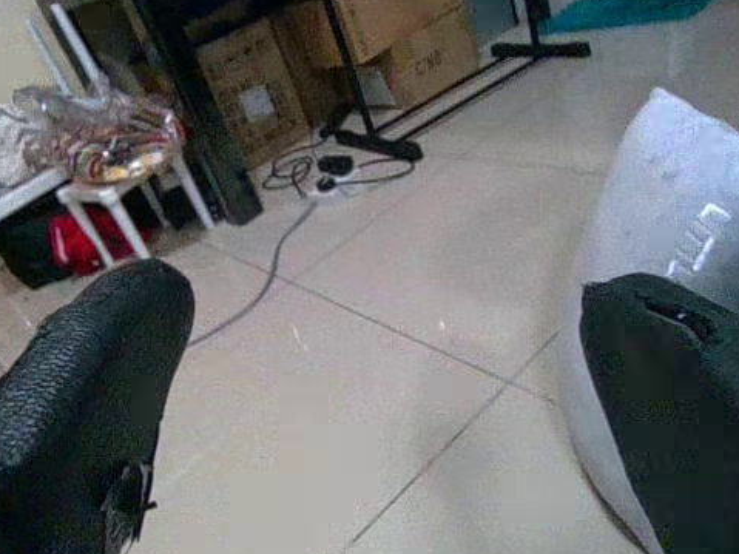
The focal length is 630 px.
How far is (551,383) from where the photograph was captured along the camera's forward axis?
34.85 inches

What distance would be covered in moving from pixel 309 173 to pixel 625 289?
1.707 m

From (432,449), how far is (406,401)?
0.319 feet

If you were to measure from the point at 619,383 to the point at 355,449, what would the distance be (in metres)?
0.837

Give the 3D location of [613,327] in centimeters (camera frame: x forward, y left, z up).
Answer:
(9.3, -3.5, -0.7)

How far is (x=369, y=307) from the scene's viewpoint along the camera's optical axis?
1152 millimetres

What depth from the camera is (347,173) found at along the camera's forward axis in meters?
1.567

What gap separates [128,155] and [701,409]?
4.934 ft

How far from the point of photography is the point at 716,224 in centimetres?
47.7

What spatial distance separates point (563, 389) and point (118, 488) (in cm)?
68.1

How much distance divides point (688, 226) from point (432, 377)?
52.2 centimetres

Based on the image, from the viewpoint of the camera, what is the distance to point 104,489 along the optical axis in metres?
0.068

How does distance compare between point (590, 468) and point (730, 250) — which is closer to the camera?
point (730, 250)

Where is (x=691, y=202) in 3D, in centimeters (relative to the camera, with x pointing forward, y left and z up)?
(50.0, -25.1, 5.8)

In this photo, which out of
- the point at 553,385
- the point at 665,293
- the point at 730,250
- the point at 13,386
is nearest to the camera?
the point at 13,386

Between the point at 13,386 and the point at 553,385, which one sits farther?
the point at 553,385

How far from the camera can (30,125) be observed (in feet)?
5.242

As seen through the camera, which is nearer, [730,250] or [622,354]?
[622,354]

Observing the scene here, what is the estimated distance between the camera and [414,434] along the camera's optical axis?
885 millimetres

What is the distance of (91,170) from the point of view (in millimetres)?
1407

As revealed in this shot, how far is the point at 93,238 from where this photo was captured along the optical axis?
160.5cm

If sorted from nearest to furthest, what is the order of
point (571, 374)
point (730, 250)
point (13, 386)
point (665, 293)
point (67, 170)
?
1. point (13, 386)
2. point (665, 293)
3. point (730, 250)
4. point (571, 374)
5. point (67, 170)

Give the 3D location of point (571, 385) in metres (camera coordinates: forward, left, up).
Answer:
(0.670, -0.210, -0.112)
